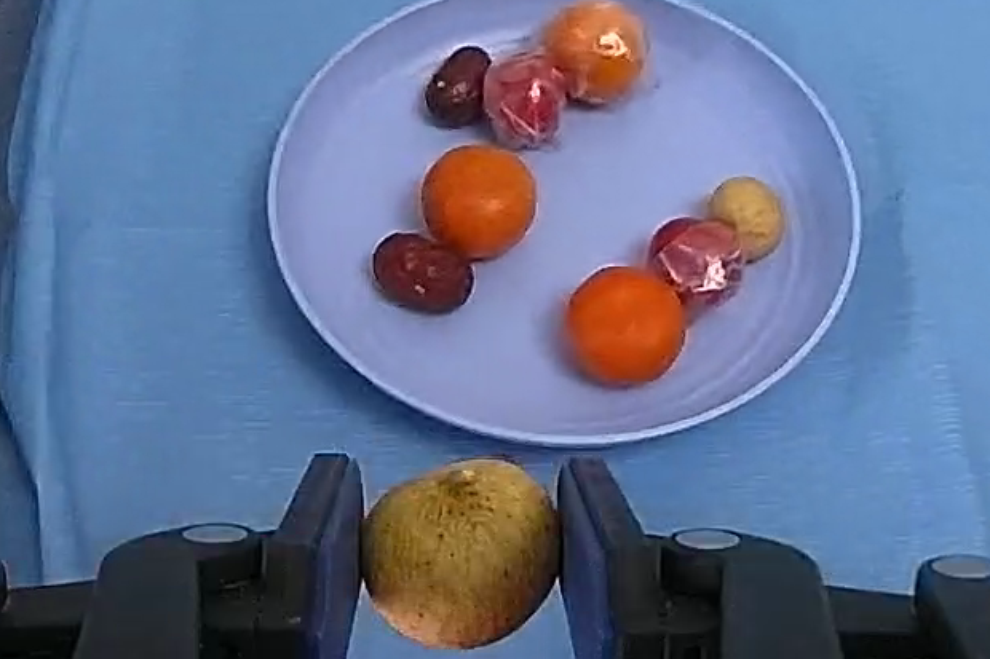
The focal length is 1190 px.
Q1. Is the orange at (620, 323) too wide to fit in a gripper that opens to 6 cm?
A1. No

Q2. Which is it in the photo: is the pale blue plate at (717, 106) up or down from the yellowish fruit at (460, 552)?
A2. up

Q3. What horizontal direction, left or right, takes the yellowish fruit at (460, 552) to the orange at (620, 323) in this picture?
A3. right

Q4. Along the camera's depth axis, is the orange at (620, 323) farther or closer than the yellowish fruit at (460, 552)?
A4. farther

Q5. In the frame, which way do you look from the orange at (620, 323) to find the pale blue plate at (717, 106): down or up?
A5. up

